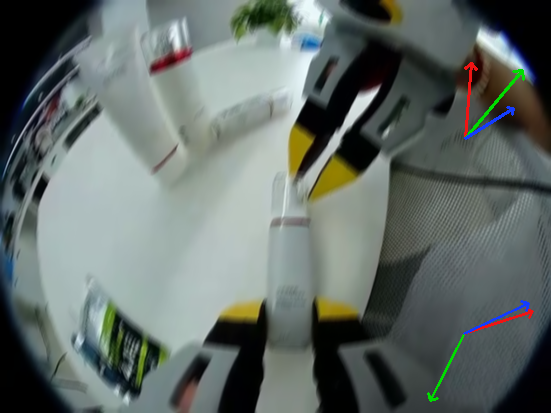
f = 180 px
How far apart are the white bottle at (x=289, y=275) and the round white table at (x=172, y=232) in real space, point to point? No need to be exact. 122 mm
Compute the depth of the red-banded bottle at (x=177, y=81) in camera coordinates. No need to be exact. 111 mm
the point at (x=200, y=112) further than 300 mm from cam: nope
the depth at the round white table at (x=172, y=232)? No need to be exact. 151 mm
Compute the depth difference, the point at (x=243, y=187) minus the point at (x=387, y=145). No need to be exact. 90 mm
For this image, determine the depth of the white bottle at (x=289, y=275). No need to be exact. 103 mm
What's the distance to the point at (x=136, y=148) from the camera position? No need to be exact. 118 mm
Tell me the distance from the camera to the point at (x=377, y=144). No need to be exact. 88 mm
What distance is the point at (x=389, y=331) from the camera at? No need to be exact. 116 mm
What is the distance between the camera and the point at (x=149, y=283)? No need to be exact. 127 mm
